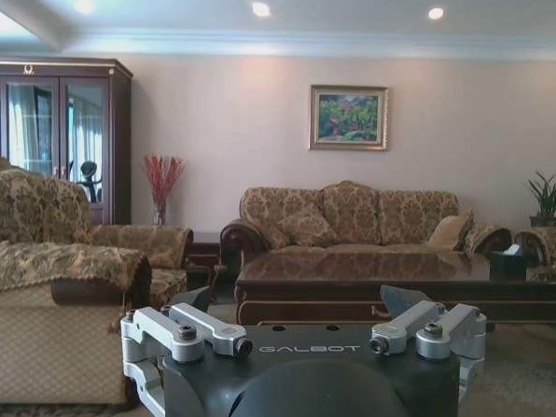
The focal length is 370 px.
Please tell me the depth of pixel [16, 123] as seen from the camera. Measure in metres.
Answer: 3.25
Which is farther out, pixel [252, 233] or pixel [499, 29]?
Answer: pixel [499, 29]
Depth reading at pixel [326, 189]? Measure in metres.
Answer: 3.51
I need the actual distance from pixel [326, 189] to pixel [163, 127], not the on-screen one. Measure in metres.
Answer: 1.72
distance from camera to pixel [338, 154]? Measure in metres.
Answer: 3.69
